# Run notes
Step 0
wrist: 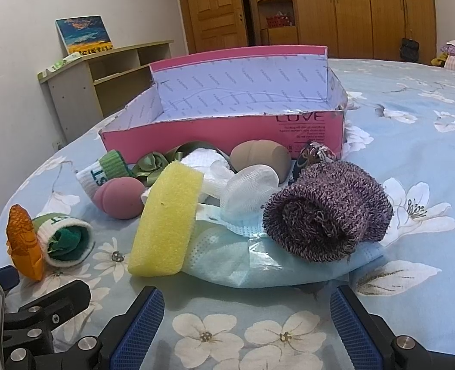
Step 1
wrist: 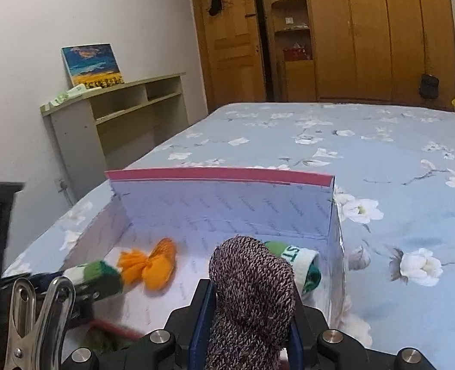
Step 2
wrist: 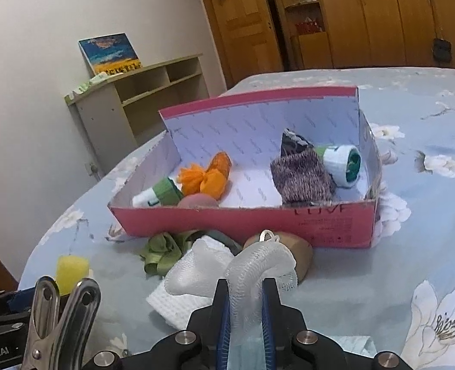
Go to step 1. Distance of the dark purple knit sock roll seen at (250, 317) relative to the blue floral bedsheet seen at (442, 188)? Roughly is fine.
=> A straight line from the blue floral bedsheet seen at (442, 188) to the dark purple knit sock roll seen at (250, 317) would be 19 in long.
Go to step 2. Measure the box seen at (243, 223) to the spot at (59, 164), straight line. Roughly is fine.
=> The box seen at (243, 223) and the spot at (59, 164) are 59 in apart.
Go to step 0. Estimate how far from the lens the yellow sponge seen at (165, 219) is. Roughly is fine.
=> The scene depth at the yellow sponge seen at (165, 219) is 6 in.
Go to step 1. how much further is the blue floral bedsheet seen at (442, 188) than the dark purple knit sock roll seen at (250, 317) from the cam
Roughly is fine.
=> From the viewpoint, the blue floral bedsheet seen at (442, 188) is farther than the dark purple knit sock roll seen at (250, 317) by approximately 11 in.
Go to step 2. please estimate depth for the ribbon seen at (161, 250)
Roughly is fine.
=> In camera coordinates, the ribbon seen at (161, 250) has a depth of 10 in.
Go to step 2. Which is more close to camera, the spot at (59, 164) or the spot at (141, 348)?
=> Of the spot at (59, 164) and the spot at (141, 348), nearest the camera position is the spot at (141, 348).
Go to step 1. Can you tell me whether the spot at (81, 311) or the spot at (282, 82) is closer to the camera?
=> Between the spot at (81, 311) and the spot at (282, 82), the one that comes first in depth is the spot at (81, 311).
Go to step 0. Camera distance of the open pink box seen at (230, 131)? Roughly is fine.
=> The depth of the open pink box seen at (230, 131) is 10 in.
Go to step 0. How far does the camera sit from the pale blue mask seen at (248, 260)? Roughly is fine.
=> By my estimate, the pale blue mask seen at (248, 260) is 6 in from the camera.
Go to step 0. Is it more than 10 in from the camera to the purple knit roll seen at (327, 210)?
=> No.
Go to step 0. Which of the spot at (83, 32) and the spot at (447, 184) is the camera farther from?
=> Of the spot at (83, 32) and the spot at (447, 184), the one farther from the camera is the spot at (83, 32).
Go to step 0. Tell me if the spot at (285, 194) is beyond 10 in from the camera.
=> No.
